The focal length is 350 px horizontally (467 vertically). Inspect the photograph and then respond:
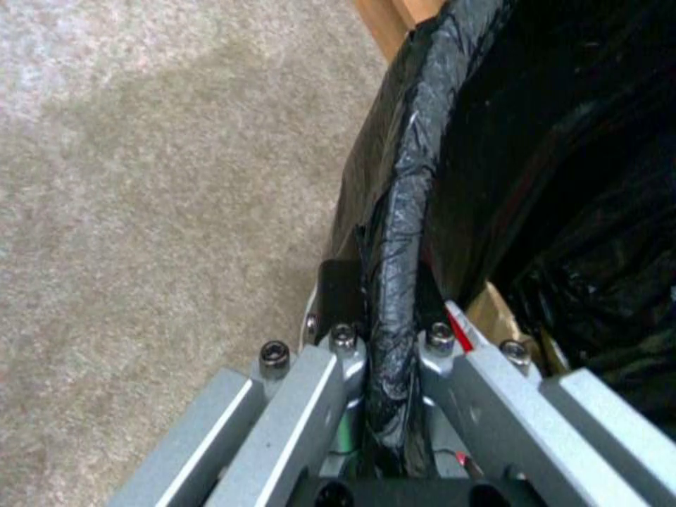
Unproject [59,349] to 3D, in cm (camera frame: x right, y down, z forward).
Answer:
(-20.1, 5.2, 24.6)

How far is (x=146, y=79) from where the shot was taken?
33.0 cm

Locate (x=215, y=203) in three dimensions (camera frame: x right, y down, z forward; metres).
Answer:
(-0.118, -0.036, 0.334)

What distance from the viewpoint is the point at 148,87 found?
0.33 m

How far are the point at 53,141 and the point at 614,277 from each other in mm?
417

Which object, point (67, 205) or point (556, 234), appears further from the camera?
point (67, 205)

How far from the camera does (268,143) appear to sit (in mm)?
381

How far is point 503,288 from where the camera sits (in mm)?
251

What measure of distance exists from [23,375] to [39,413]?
22 mm

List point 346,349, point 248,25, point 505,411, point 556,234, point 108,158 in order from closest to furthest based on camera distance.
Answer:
point 505,411, point 346,349, point 556,234, point 108,158, point 248,25

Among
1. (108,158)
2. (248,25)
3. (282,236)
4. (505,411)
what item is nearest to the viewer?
(505,411)

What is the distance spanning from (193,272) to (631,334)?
1.074 feet

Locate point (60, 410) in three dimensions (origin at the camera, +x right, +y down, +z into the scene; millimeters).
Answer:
(-194, 83, 238)

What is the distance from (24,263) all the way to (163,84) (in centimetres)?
16.8

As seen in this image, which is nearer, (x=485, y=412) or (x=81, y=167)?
(x=485, y=412)

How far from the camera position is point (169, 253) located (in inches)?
11.85

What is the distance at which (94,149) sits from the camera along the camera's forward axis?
0.960ft

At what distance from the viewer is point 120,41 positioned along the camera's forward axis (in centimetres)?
32.7

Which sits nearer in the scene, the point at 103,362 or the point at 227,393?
the point at 227,393

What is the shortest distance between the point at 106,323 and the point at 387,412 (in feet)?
0.86

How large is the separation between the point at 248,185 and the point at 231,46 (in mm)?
131

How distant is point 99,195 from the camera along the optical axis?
0.28 meters

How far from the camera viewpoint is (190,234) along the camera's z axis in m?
0.31
